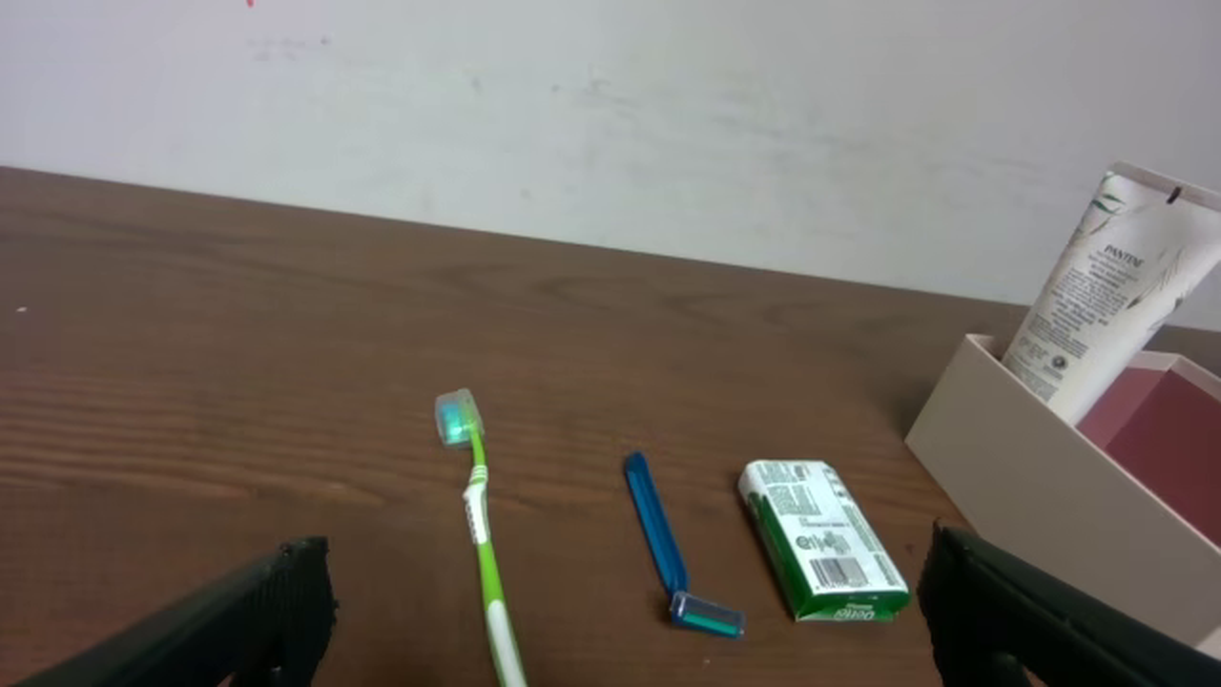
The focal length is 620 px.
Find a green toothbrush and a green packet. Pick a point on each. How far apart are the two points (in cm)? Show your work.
Green toothbrush: at (460, 426), depth ≈ 34.5 cm
Green packet: at (832, 565), depth ≈ 29.2 cm
Gap in the image plane ≈ 19.8 cm
Depth gap = 34.5 − 29.2 = 5.3 cm
Distance = √(gap in the image plane² + depth gap²) = √(19.8² + 5.3²) = 20.5 cm
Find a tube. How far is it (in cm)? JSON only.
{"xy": [1141, 250], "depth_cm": 30.4}
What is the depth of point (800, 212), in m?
0.626
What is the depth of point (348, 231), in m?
0.540
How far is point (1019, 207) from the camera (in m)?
0.652
